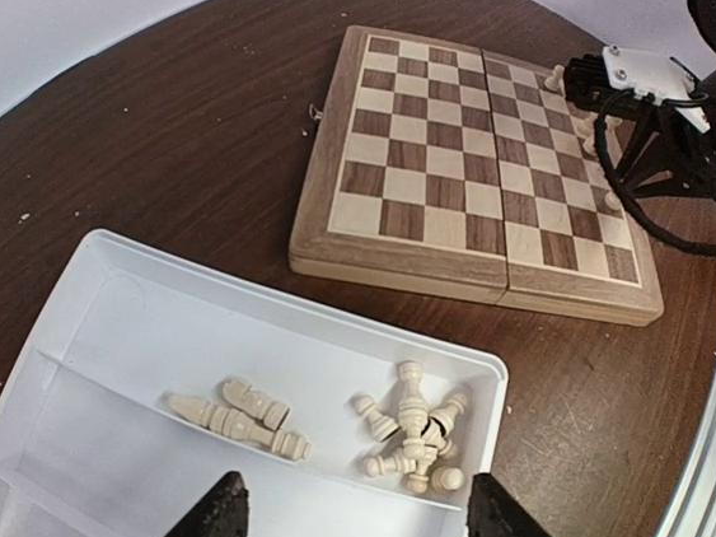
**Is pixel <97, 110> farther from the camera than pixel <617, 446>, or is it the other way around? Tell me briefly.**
Probably pixel <97, 110>.

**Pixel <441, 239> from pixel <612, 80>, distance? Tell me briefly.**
roughly 15.0 centimetres

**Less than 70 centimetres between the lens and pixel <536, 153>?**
Yep

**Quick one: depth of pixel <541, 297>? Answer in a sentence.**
It's roughly 27.2 centimetres from the lens.

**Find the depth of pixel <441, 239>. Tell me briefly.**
28.0 centimetres, roughly.

